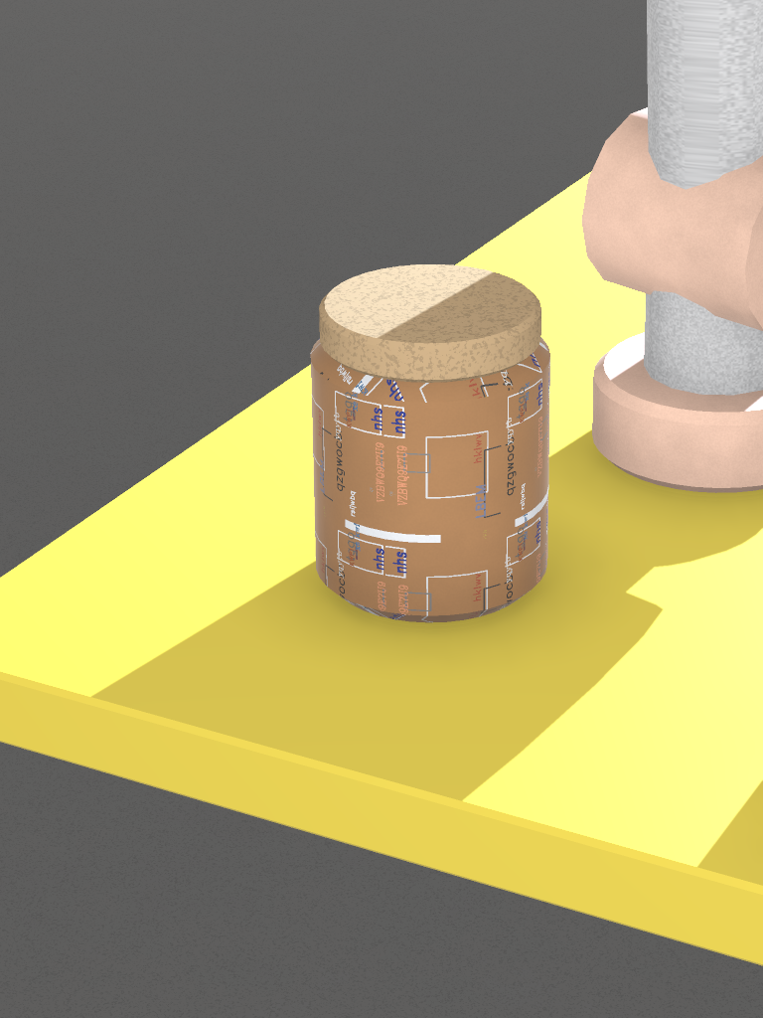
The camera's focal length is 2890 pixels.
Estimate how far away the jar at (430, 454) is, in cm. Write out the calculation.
Physical size ~ 13.2 cm
Edge pixels: (430, 264), (430, 621)
Size in pixels = 621 - 264 = 357 px
Distance = focal length * physical size / size in pixels = 2890 * 13.2 / 357 = 106.9 cm
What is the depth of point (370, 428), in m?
1.017
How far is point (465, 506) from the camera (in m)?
1.025
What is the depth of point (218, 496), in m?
1.148
